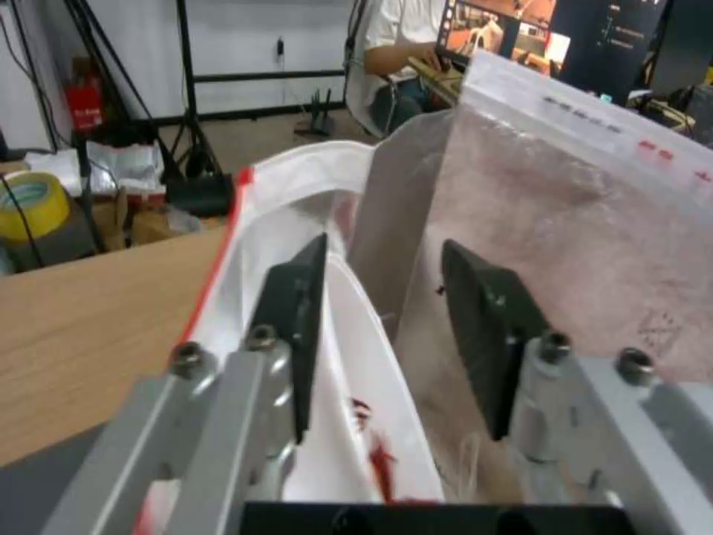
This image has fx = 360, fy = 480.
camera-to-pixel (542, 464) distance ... 0.3 feet
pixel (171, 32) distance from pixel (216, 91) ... 1.3 feet
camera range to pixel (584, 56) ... 3.7 feet
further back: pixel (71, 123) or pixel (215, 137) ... pixel (215, 137)
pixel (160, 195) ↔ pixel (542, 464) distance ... 6.3 feet
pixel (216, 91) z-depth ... 8.7 feet
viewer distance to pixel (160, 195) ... 5.6 feet
